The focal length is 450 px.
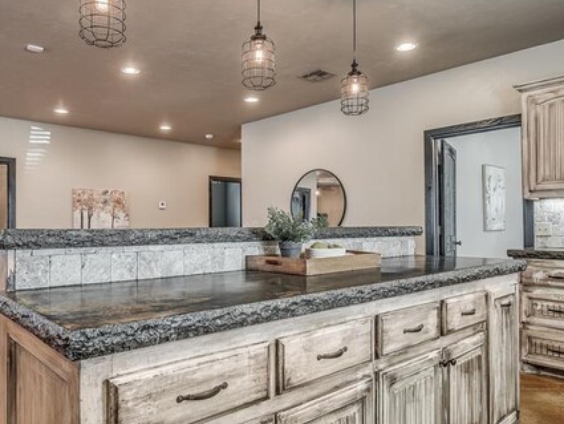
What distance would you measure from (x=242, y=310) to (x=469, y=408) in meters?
1.43

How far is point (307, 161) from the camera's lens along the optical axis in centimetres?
594

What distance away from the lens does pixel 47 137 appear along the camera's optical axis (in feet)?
21.6

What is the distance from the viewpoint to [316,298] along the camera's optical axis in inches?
54.3

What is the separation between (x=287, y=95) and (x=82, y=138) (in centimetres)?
362

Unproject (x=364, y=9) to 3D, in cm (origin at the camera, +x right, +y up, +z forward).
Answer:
(56, 140, 320)

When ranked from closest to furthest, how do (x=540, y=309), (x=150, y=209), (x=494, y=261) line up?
(x=494, y=261) < (x=540, y=309) < (x=150, y=209)

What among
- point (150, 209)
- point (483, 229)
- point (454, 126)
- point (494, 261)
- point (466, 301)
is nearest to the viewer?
point (466, 301)

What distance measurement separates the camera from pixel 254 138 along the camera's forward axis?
22.0 ft

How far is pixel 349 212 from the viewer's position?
17.6ft

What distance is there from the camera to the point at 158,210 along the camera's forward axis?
7.88 meters

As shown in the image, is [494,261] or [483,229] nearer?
[494,261]

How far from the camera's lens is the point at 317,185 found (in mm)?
5803

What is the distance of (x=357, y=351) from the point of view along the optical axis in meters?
1.53

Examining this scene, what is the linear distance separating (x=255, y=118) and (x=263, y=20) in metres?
3.24

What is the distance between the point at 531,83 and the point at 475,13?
30.1 inches

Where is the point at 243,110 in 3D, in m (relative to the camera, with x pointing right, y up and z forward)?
(-0.53, 1.34, 6.03)

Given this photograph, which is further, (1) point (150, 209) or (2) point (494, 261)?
(1) point (150, 209)

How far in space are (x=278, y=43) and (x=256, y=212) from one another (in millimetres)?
3251

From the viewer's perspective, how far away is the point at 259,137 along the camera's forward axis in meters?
6.64

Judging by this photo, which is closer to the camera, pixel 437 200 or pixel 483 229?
pixel 437 200

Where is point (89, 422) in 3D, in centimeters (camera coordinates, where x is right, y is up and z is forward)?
(-41, -44, 92)

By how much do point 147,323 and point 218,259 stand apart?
39.5 inches
